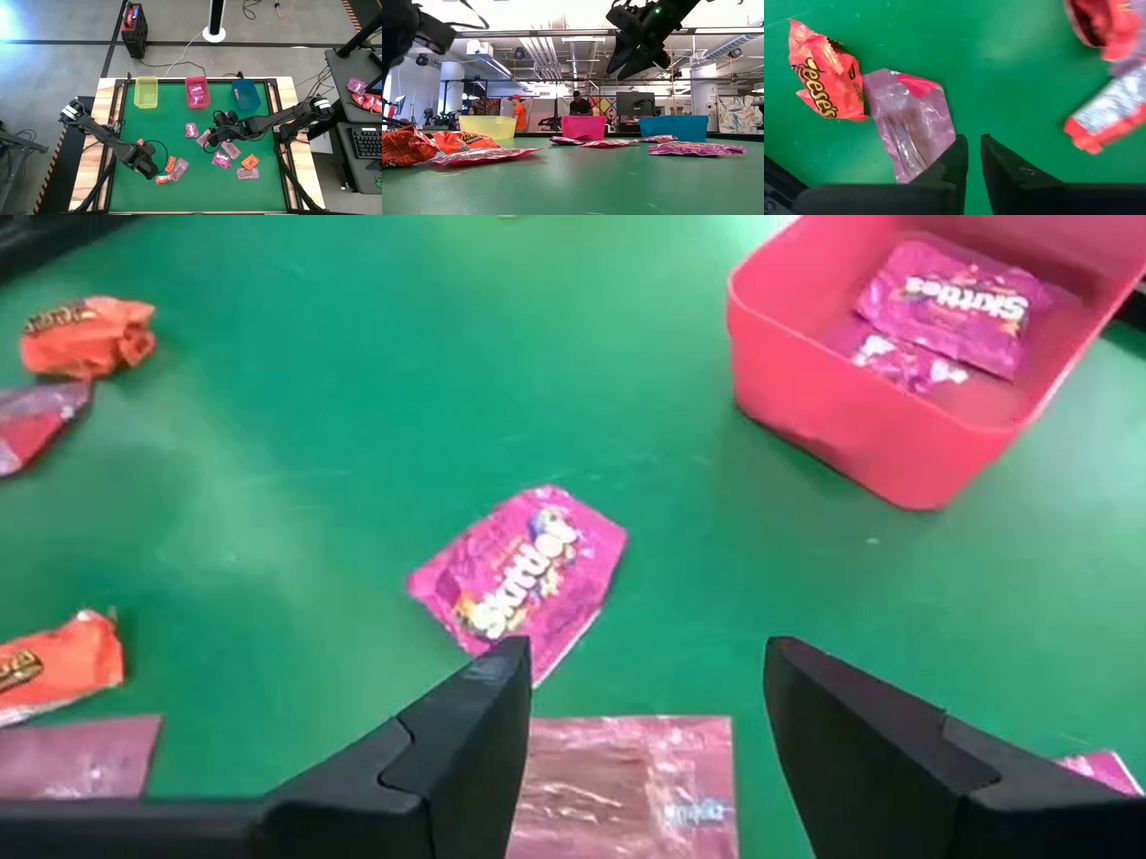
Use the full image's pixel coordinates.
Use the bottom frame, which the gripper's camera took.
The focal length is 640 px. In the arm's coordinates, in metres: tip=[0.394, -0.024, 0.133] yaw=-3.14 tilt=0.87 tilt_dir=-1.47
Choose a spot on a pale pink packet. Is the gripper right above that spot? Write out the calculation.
Pale pink packet: pixel (626, 781)
Where the gripper would land: (680, 799)
Offset right in the image ≈ -0.018 m
Offset up in the image ≈ 0.007 m
Image right, in the arm's axes = (cos(yaw), sin(yaw)) = (cos(-3.14), sin(-3.14)) = (-1.000, -0.002)
Image up, in the arm's axes = (-sin(yaw), cos(yaw)) = (0.002, -1.000)
Move = offset right · image right + offset up · image up = -0.018 · (-1.000, -0.002) + 0.007 · (0.002, -1.000) = (0.018, -0.007) m
Target = tip + move = (0.394, -0.024) + (0.018, -0.007) = (0.412, -0.031) m
Length of the move = √(0.018² + (-0.007)²) = 0.019 m
Lined up (within 0.02 m)? 0.019 < 0.02, so yes
